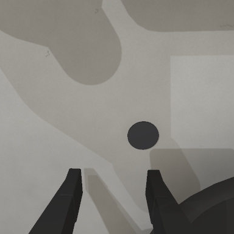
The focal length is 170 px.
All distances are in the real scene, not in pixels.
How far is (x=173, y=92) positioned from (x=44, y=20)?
0.08m

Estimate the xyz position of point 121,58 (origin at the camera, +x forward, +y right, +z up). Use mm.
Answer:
(93, 2, 32)

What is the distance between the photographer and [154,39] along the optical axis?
3.52 inches

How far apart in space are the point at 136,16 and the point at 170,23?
1.7cm

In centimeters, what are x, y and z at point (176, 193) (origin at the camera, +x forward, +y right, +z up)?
(13.0, 4.5, -5.8)

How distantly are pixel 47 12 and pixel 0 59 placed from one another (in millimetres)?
37

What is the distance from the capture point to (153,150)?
0.12 m

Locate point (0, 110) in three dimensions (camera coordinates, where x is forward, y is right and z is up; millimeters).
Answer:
(105, -73, 4)

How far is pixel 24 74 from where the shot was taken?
3.79 inches

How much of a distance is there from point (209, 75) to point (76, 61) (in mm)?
74

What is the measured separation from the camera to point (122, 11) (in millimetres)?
85

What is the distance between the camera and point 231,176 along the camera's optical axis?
12.4 cm

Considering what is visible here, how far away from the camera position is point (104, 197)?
13.2 centimetres

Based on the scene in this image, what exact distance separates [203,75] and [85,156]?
3.50 inches

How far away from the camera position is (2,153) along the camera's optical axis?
0.12 meters

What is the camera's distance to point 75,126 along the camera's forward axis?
0.11 metres

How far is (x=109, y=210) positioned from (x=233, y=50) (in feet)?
0.45

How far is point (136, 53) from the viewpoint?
0.302 feet
